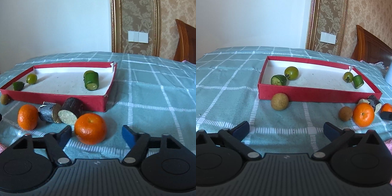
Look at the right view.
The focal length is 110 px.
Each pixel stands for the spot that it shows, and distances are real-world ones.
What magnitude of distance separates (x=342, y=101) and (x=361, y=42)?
111.4 cm

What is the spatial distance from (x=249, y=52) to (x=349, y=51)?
42.81 inches

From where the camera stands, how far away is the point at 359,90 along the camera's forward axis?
29.4cm

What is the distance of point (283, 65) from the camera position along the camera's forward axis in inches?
13.59

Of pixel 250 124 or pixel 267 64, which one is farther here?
pixel 267 64

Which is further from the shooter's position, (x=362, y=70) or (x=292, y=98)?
(x=362, y=70)

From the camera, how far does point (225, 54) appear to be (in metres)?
0.429

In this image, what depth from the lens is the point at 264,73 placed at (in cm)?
28.8

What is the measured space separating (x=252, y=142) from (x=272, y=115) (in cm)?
5.8

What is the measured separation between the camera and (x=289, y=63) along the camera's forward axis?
347 millimetres

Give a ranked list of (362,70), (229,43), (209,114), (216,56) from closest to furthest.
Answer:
(209,114), (216,56), (362,70), (229,43)

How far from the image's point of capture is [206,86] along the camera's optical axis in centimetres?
21.0

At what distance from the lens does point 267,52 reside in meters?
0.482

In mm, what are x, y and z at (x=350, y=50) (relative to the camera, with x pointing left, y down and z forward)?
(-640, -531, 1070)

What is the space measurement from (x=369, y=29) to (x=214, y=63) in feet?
5.376

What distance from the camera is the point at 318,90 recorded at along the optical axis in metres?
0.199

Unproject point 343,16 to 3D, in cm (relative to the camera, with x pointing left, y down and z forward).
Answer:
(-47.5, -75.0, 76.2)

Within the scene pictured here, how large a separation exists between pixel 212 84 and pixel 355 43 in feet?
4.541

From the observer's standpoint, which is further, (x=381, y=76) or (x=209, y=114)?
(x=381, y=76)

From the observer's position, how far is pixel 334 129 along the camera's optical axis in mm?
111

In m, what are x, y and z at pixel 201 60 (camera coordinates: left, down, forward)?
(0.415, -0.169, 0.357)

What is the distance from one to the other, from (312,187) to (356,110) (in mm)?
170

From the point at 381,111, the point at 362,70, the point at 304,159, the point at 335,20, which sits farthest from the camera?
the point at 335,20
